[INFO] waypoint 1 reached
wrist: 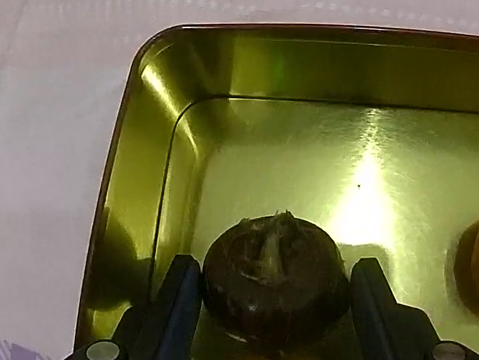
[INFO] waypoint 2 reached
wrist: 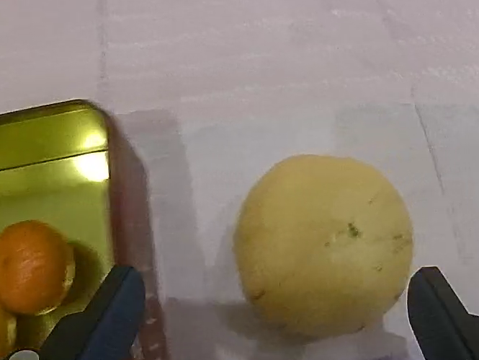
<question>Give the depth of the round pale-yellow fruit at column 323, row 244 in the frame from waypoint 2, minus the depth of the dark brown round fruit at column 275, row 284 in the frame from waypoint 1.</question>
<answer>2.3 centimetres</answer>
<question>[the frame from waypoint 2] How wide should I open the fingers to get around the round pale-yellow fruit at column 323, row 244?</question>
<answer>~6.0 centimetres</answer>
